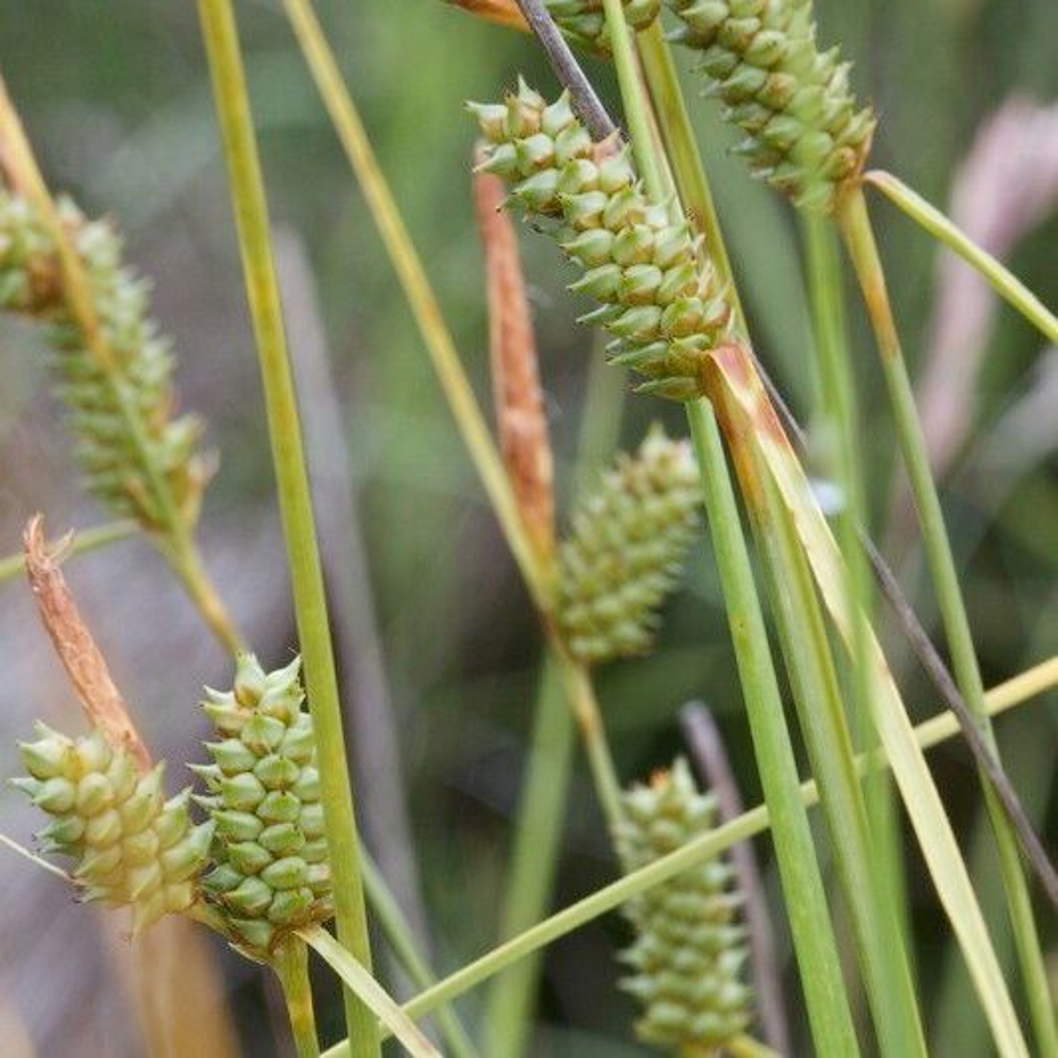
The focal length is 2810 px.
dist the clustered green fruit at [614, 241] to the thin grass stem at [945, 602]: 0.04 m
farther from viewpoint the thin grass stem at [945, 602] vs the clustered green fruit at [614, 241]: The thin grass stem
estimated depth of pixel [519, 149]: 0.14 m
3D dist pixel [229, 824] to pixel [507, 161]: 0.04 m
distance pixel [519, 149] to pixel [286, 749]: 0.03 m
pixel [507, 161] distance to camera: 0.14 m
